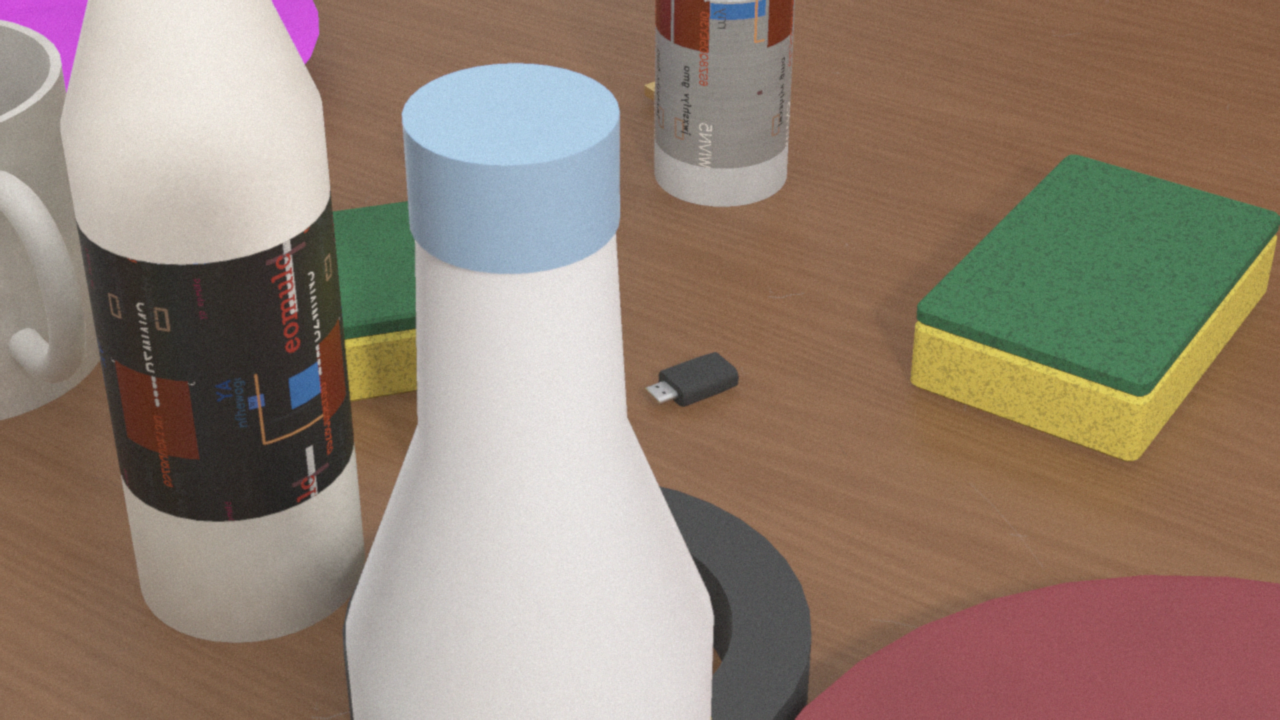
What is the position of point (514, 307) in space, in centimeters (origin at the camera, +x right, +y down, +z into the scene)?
(-1.7, -0.7, 29.1)

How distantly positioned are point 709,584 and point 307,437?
10.7cm

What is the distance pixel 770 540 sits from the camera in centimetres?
57.6

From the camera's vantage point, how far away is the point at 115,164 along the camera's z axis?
0.465m

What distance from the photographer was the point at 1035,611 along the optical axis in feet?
1.698

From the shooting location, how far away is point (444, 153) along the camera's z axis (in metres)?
0.280

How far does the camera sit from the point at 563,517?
0.310 metres

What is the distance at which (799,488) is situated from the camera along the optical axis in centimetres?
59.5

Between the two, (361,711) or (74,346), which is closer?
(361,711)

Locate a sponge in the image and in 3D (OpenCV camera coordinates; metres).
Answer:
(1095, 304), at (0.135, -0.016, 0.619)

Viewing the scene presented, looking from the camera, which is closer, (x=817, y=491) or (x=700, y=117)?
(x=817, y=491)

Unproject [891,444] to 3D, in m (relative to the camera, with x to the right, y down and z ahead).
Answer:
(0.073, 0.025, 0.612)

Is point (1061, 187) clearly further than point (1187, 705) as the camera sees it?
Yes

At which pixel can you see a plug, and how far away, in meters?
(694, 380), 0.626 meters

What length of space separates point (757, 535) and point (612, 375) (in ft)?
0.784

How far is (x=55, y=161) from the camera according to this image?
0.602 metres

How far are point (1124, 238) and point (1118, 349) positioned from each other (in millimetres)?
63

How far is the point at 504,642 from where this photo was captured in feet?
1.029

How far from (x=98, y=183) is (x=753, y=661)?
18.8 centimetres
